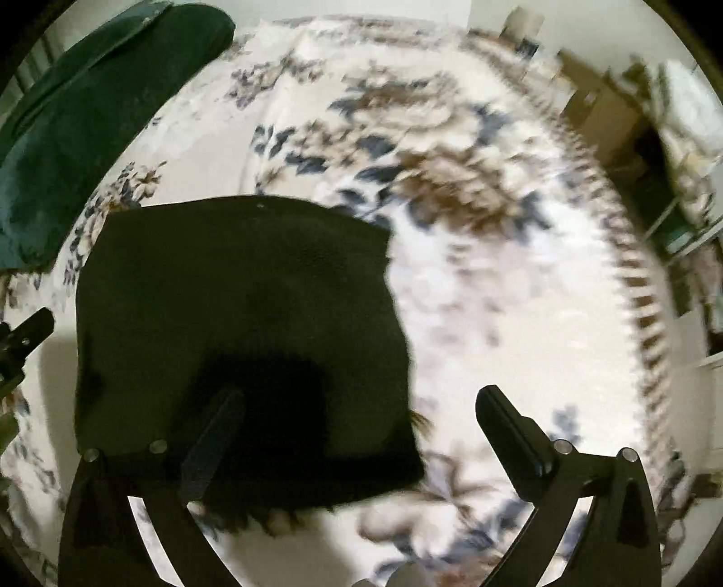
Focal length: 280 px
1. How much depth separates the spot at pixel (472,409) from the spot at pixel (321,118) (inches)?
~3.5 in
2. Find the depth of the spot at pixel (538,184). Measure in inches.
~10.2 in
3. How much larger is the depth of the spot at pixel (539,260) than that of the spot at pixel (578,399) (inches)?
~1.6 in
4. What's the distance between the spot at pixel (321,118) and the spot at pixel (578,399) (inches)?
~15.9 in
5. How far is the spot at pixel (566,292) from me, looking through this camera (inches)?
~8.5 in
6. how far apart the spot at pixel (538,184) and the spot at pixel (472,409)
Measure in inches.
~10.7 in
